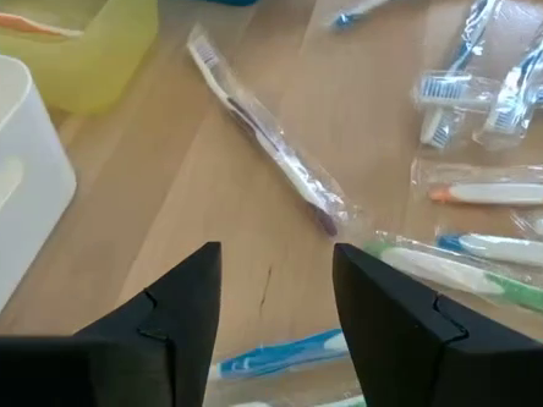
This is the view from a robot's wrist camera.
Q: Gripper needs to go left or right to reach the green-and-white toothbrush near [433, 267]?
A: right
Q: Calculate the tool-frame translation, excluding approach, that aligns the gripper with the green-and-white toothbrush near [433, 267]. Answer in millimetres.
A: right: 90 millimetres and down: 51 millimetres
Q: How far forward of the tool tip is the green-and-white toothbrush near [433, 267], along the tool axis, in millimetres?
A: 82 millimetres
